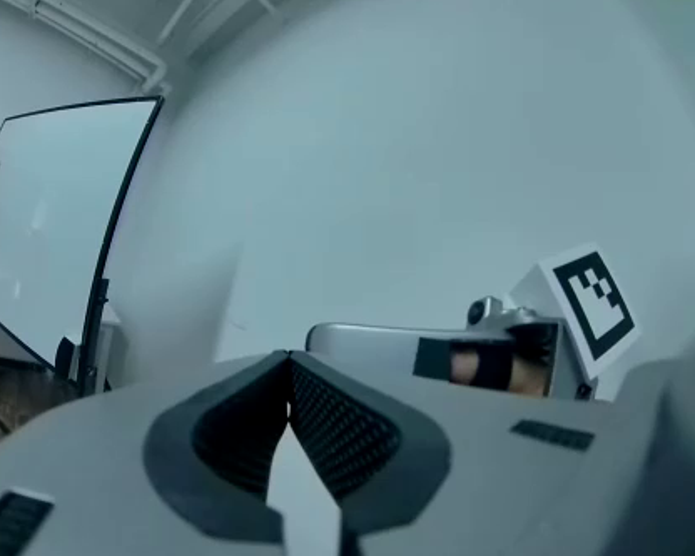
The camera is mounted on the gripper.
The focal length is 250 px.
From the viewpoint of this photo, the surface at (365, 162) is 29 inches away.
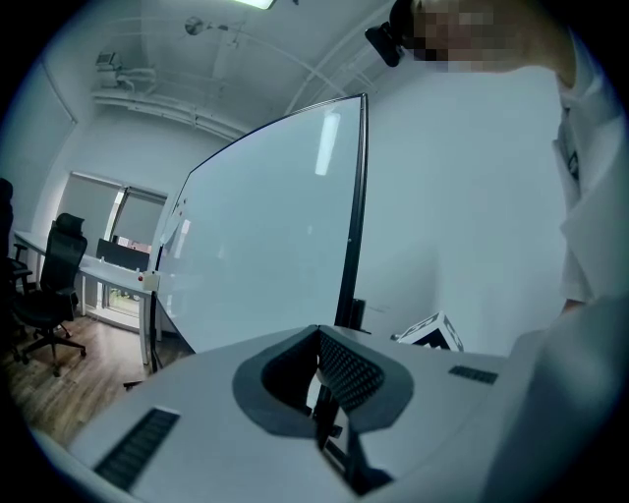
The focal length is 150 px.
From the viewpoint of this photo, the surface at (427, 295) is 20 inches away.
